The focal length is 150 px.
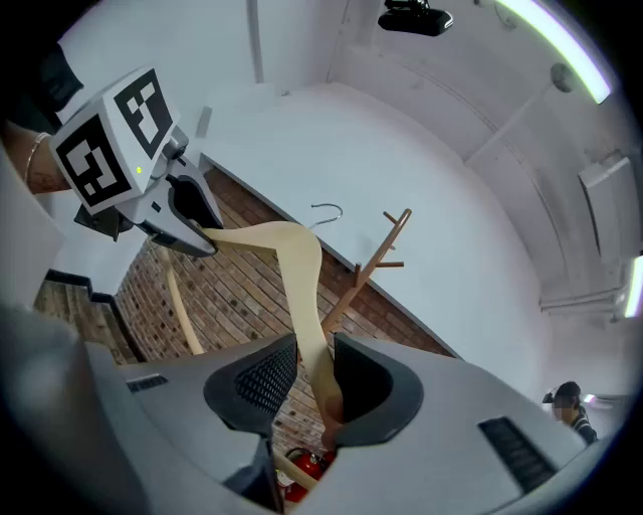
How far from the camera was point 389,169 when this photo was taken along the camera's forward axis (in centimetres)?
88.4

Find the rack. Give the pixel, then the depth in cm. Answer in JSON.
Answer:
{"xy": [372, 267], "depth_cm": 50.2}

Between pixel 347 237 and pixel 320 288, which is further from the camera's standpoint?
pixel 320 288

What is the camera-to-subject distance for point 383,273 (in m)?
0.70

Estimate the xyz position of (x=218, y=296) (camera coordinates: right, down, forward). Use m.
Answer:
(-0.555, 0.213, 0.716)

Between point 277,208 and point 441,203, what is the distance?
3.557ft

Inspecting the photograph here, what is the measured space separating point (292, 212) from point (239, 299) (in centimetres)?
52.7

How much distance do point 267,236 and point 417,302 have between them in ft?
2.62

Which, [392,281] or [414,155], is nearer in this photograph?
[392,281]

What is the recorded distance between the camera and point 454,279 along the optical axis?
73.9 centimetres

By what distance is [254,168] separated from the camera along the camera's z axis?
2.550 feet

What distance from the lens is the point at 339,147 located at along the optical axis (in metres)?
0.89

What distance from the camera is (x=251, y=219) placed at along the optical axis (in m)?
0.85

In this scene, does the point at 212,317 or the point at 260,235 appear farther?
the point at 212,317

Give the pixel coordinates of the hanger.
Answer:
(301, 272)

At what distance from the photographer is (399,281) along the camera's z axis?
0.69 metres

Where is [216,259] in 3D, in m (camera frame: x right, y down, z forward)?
(-0.598, 0.013, 0.767)

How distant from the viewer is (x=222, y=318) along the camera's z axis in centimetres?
68.8

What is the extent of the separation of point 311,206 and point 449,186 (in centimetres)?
114.0
